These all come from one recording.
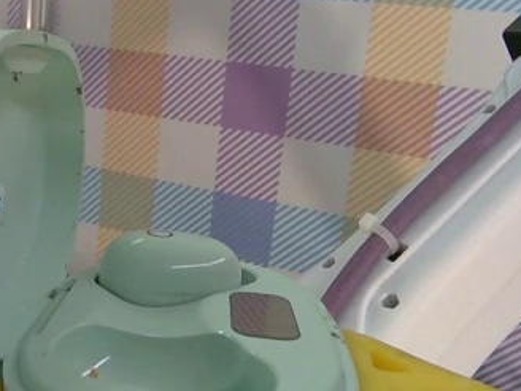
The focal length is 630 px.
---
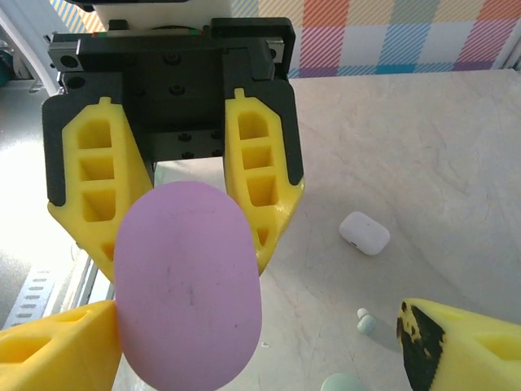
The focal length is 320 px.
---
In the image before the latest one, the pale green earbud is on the left.
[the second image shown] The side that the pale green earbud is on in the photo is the right.
